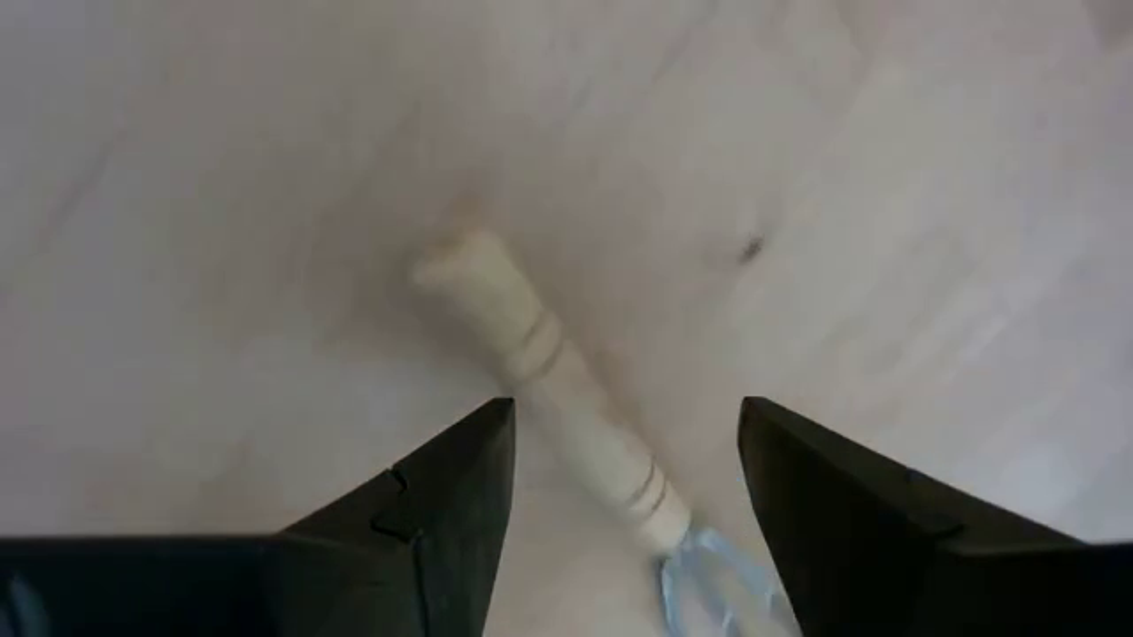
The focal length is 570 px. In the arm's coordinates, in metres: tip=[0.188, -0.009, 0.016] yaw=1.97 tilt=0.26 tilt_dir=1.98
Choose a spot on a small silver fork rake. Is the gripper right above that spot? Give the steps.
Small silver fork rake: at (558, 400)
Where the gripper would land: (582, 357)
Offset right in the picture ≈ -0.006 m
Offset up in the picture ≈ -0.011 m
Picture right, in the arm's axes = (cos(yaw), sin(yaw)) = (cos(1.97), sin(1.97)) = (-0.389, 0.921)
Picture up, in the arm's axes = (-sin(yaw), cos(yaw)) = (-0.921, -0.389)
Move = offset right × picture right + offset up × picture up = -0.006 × (-0.389, 0.921) + (-0.011) × (-0.921, -0.389) = (0.012, -0.001) m
Goal = tip + move = (0.188, -0.009) + (0.012, -0.001) = (0.200, -0.010) m
Length of the move = √(0.012² + (-0.001)²) = 0.012 m
Lined up (within 0.02 m)? 0.012 < 0.02, so yes
